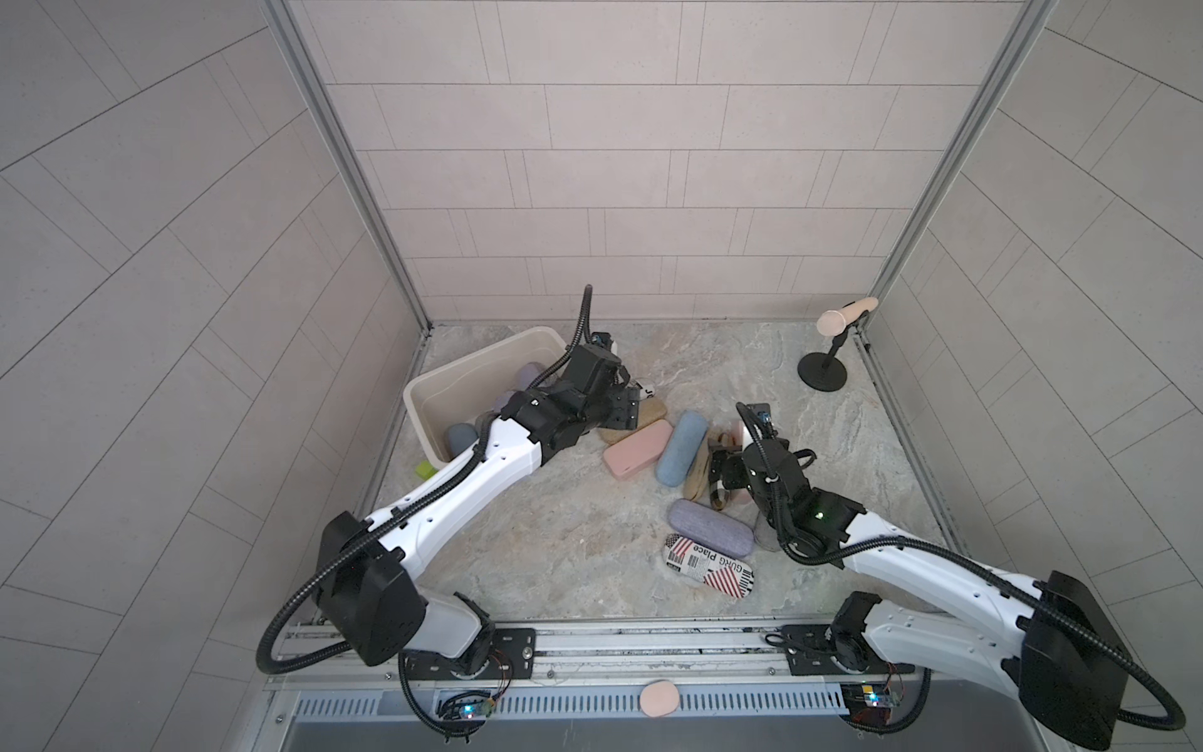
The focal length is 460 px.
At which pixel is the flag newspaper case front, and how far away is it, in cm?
(729, 576), 79.2 cm
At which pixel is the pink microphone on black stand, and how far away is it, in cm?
(826, 373), 110.2 cm
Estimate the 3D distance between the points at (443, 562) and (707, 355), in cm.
73.1
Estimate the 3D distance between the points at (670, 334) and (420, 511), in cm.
85.5
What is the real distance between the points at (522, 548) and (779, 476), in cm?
50.7
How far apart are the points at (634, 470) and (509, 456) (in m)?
0.47
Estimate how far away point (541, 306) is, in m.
1.23
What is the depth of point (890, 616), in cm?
61.7
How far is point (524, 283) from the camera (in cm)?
117.1
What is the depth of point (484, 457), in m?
0.49
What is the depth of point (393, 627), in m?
0.42
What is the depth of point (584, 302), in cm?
59.7
